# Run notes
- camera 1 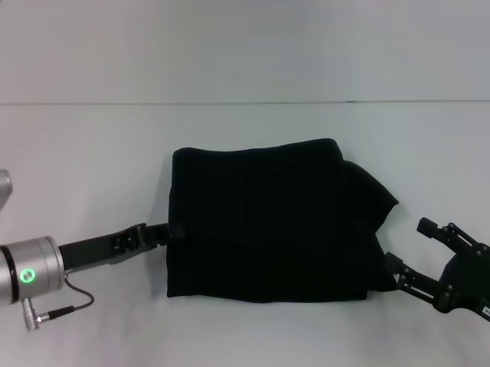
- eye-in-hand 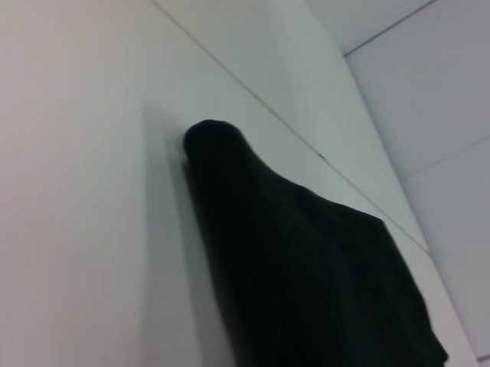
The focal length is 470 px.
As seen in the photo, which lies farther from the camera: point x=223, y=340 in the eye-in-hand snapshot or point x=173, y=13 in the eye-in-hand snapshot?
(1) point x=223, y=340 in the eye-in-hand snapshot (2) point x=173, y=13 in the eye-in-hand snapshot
2
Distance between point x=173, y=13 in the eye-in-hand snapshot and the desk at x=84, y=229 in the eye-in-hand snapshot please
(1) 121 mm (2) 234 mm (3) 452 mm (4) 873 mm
2
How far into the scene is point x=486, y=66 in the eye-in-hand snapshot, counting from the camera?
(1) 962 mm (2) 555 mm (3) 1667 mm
1
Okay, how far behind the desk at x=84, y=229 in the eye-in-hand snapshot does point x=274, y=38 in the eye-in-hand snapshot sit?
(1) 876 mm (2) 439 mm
2
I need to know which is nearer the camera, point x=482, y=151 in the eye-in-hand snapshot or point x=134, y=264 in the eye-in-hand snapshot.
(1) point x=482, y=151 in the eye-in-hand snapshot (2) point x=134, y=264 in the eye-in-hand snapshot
2
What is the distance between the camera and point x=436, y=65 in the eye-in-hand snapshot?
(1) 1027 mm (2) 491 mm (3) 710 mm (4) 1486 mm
1
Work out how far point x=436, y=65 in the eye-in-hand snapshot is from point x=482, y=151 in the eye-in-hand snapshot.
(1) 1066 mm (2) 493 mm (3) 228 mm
3
